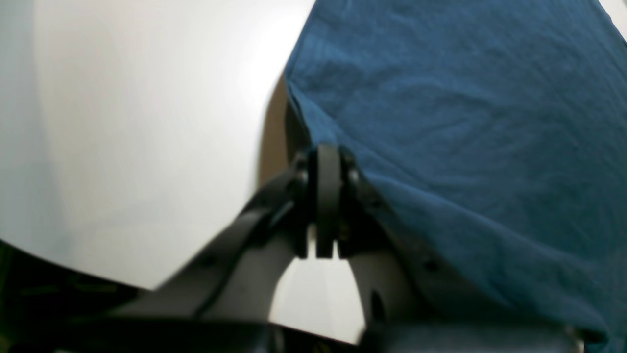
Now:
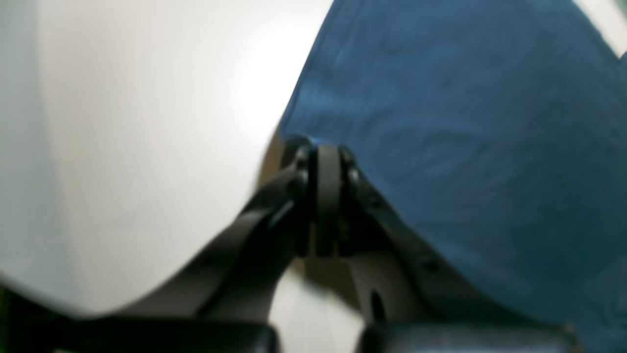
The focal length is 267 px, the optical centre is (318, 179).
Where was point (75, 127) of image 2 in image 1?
[64, 66]
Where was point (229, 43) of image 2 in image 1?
out of view
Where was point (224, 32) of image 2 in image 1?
out of view
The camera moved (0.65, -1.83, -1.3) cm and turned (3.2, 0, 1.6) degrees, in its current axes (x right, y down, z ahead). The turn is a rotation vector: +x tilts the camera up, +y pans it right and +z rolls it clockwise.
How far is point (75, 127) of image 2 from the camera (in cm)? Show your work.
Match in image 1: (64, 66)
Lens distortion: small
Corrected for the turn = (64, 66) rotated by (-3.2, 0, -1.6) degrees = (67, 90)
Shift in y = 90 − 127 = -37 px
Pixels from centre = 90 − 179 = -89 px
Depth = (focal length × move down − pixels from centre × move ahead) / shift = (267 × (-1.83) − (-89) × (-1.3)) / (-37) = (-488.61 − 115.7) / (-37) = -604.31 / (-37) = 16.3 cm
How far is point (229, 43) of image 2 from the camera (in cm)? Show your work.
Match in image 1: out of view, so can't triangulate
Estimated depth ≈ 19.6 cm
